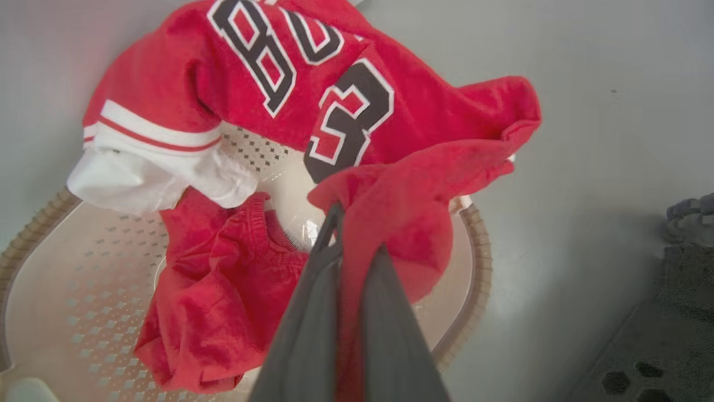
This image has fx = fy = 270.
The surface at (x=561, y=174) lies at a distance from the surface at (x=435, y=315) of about 28.9cm.
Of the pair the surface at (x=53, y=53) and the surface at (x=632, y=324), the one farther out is the surface at (x=632, y=324).
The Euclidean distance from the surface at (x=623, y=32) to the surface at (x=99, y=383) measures 72.3cm.
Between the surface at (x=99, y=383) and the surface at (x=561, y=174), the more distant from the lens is the surface at (x=561, y=174).
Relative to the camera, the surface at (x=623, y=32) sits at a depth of 38.8cm.
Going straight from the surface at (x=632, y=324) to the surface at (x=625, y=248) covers 9.8cm.
